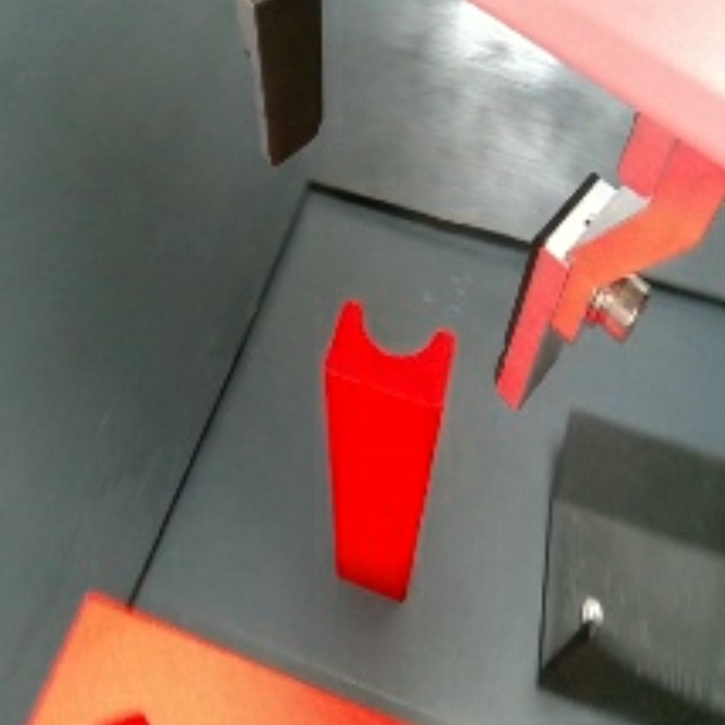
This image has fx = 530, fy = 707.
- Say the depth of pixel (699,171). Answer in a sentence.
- Relative to the camera, pixel (699,171) sits at a depth of 3.2 inches.
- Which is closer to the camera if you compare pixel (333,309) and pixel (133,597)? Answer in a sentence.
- Looking at pixel (333,309) and pixel (133,597), what sits nearer the lens is pixel (133,597).
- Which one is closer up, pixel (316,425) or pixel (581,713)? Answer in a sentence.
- Between pixel (316,425) and pixel (581,713), the one that comes first in depth is pixel (581,713).
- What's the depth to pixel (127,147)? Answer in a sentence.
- The camera sees pixel (127,147) at a depth of 12.0 inches.
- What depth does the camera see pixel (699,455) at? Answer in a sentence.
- Judging by eye, pixel (699,455) is 11.1 inches from the camera.
